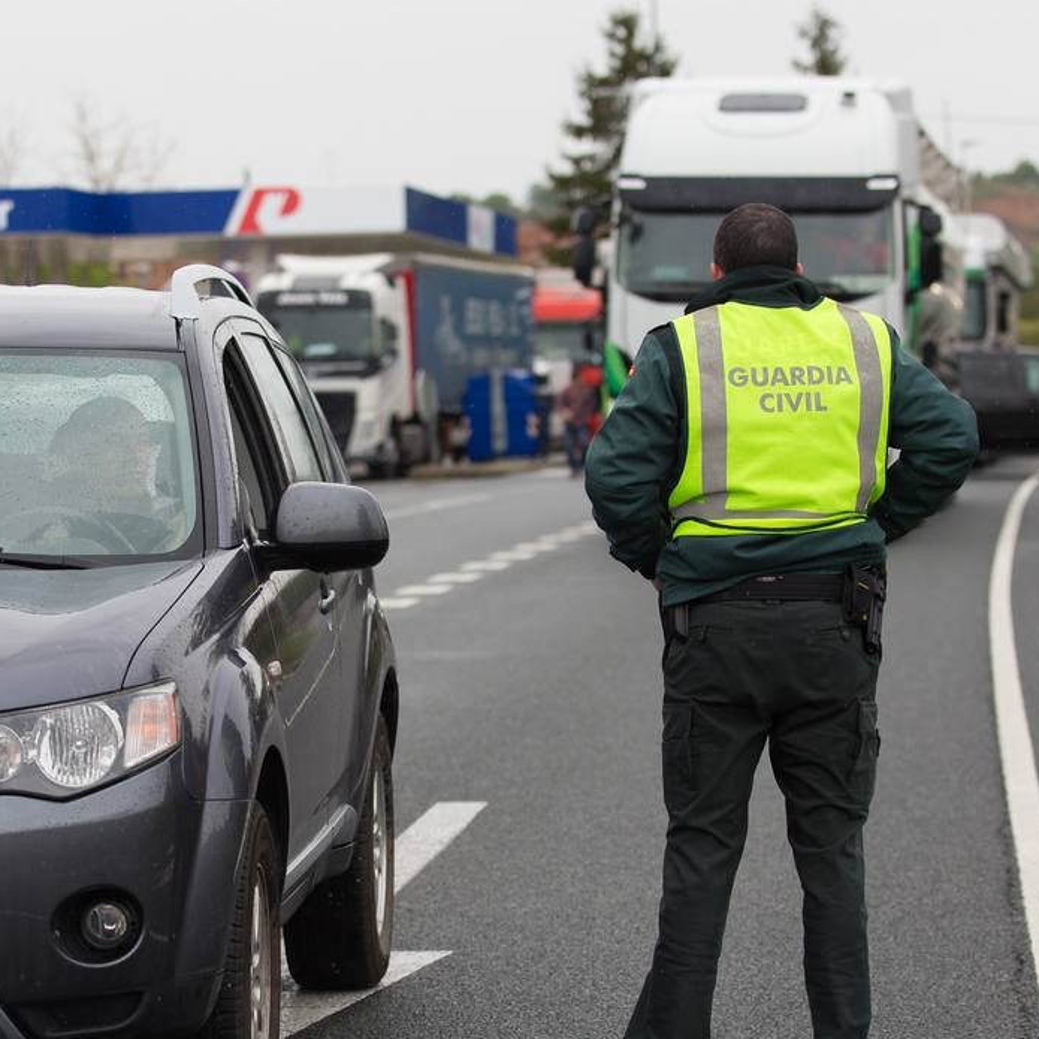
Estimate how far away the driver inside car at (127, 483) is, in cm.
632.4
